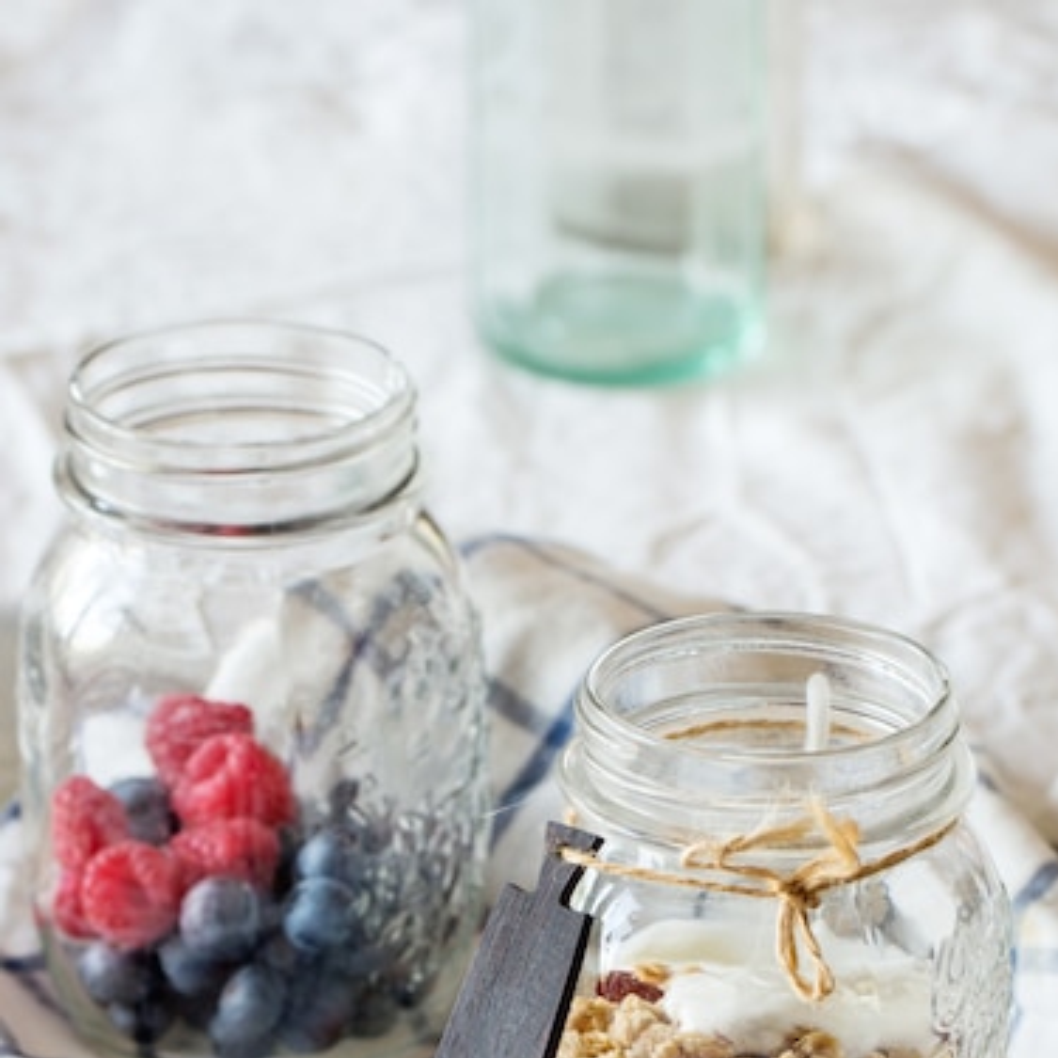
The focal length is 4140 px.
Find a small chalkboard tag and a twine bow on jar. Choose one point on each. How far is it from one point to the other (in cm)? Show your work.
Small chalkboard tag: at (512, 1011), depth ≈ 68.3 cm
Twine bow on jar: at (780, 884), depth ≈ 67.1 cm
Gap in the image plane ≈ 4.8 cm
Depth gap = 68.3 − 67.1 = 1.2 cm
Straight-line distance = √(gap in the image plane² + depth gap²) = √(4.8² + 1.2²) = 4.9 cm
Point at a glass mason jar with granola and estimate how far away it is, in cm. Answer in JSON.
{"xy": [774, 1022], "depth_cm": 68.0}
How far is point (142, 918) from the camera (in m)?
0.802
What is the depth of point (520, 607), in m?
0.880
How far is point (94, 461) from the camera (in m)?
0.794
